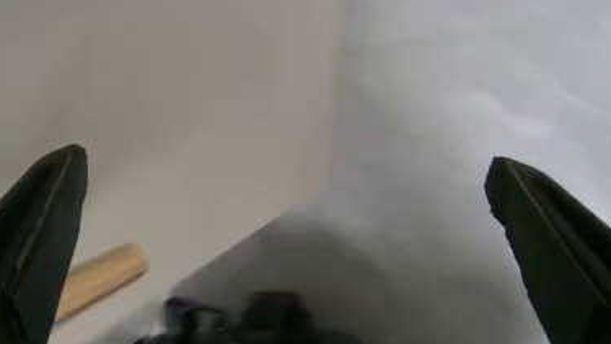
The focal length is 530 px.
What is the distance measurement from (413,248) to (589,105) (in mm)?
266

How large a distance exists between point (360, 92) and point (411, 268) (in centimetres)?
24.3

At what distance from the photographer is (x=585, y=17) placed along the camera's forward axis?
2.062 ft

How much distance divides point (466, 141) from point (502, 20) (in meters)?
0.147

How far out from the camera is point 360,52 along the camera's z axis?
2.284 feet

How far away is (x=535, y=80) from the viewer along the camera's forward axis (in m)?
0.649

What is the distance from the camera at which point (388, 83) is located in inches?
27.24

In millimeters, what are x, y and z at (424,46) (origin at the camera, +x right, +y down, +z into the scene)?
(145, -156, 677)

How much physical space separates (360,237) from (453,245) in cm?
11.9

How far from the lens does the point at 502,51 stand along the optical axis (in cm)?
65.5

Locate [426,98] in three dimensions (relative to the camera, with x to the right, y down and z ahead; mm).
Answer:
(149, -92, 684)

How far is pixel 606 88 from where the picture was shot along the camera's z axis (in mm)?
632

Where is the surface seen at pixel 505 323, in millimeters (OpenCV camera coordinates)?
(255, 195, 701)

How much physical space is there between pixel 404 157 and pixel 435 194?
2.44 inches

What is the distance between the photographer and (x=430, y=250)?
0.711 meters

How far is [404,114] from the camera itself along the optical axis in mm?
692

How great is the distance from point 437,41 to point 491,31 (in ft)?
0.201

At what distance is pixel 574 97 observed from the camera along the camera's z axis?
642 millimetres
